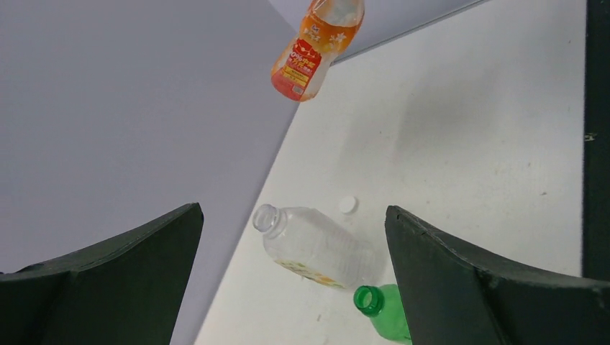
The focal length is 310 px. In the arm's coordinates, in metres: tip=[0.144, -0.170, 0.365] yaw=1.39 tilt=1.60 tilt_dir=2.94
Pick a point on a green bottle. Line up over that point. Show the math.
Green bottle: pixel (378, 302)
Spot straight below the gripper: below the picture
Gap right in the picture ≈ -0.073 m
Gap up in the picture ≈ 0.030 m
Picture right, in the arm's axes = (cos(yaw), sin(yaw)) = (cos(1.39), sin(1.39)) = (0.180, 0.984)
Picture up, in the arm's axes = (-sin(yaw), cos(yaw)) = (-0.984, 0.180)
Move = gap right · picture right + gap up · picture up = -0.073 · (0.180, 0.984) + 0.030 · (-0.984, 0.180) = (-0.043, -0.066) m
Target = tip + move = (0.144, -0.170) + (-0.043, -0.066) = (0.101, -0.236) m
Distance to move = √((-0.043)² + (-0.066)²) = 0.079 m
Lined up to begin with (within 0.02 m)? 0.079 ≥ 0.02, so no
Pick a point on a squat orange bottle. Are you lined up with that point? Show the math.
Squat orange bottle: pixel (331, 21)
Spot straight below the gripper: below the picture
Gap right in the picture ≈ 0.012 m
Gap up in the picture ≈ 0.262 m
Picture right, in the arm's axes = (cos(yaw), sin(yaw)) = (cos(1.39), sin(1.39)) = (0.180, 0.984)
Picture up, in the arm's axes = (-sin(yaw), cos(yaw)) = (-0.984, 0.180)
Move = gap right · picture right + gap up · picture up = 0.012 · (0.180, 0.984) + 0.262 · (-0.984, 0.180) = (-0.256, 0.059) m
Target = tip + move = (0.144, -0.170) + (-0.256, 0.059) = (-0.112, -0.111) m
Distance to move = √((-0.256)² + 0.059²) = 0.263 m
Lined up (within 0.02 m)? 0.263 ≥ 0.02, so no
